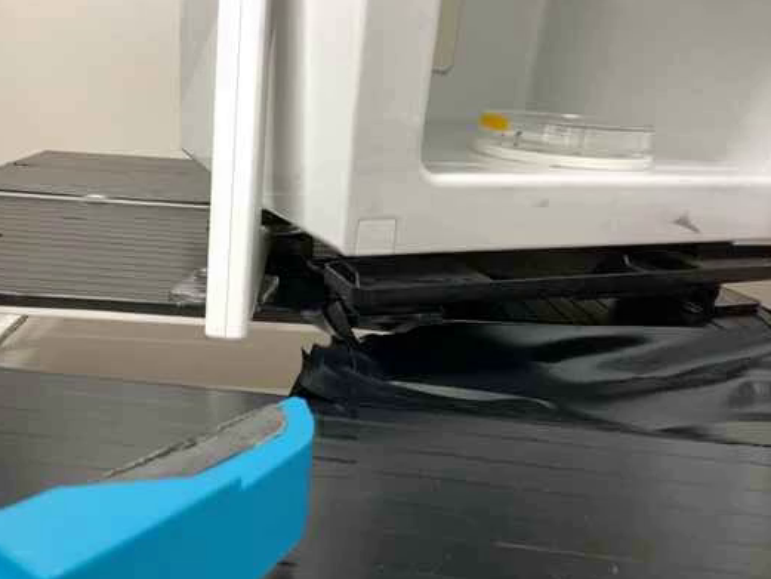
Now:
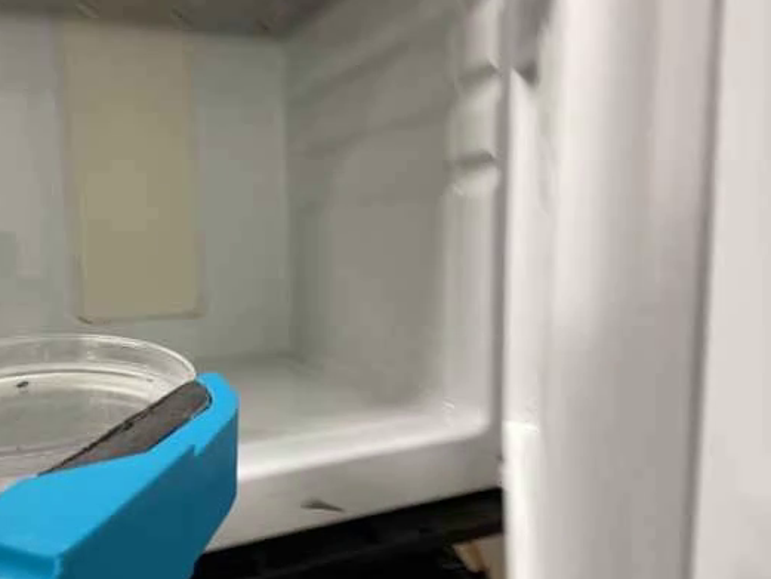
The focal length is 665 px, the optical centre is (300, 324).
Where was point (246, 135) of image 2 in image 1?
out of view
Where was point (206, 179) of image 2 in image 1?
out of view
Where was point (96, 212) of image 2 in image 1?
out of view
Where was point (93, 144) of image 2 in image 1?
out of view
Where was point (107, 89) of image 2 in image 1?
out of view
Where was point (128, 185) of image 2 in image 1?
out of view
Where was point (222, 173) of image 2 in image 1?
out of view
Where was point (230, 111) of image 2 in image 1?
out of view
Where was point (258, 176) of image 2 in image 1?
out of view
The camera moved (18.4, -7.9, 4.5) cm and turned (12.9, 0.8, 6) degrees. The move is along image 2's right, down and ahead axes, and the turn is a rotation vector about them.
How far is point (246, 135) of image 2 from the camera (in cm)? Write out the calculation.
In image 1: out of view, so can't triangulate
Depth ≈ 51.5 cm
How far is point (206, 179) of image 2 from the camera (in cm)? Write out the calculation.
In image 1: out of view, so can't triangulate
Depth ≈ 51.0 cm
